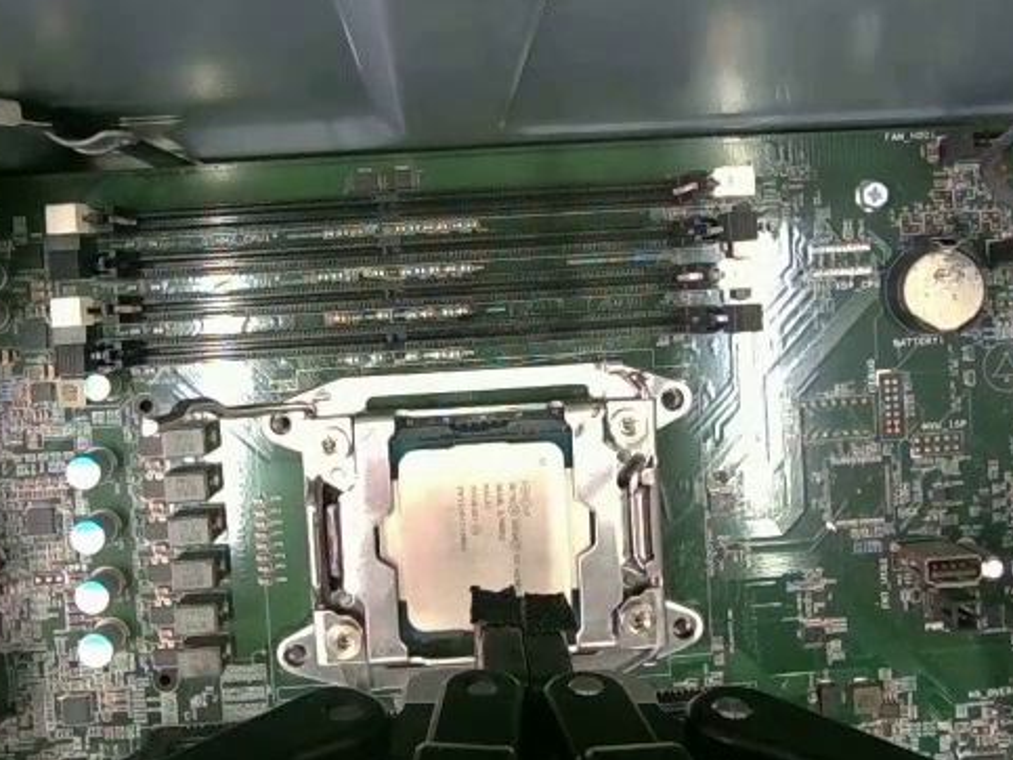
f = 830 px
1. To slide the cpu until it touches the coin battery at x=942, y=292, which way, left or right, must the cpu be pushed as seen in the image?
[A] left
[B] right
B
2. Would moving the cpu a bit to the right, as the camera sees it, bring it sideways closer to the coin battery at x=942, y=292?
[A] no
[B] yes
B
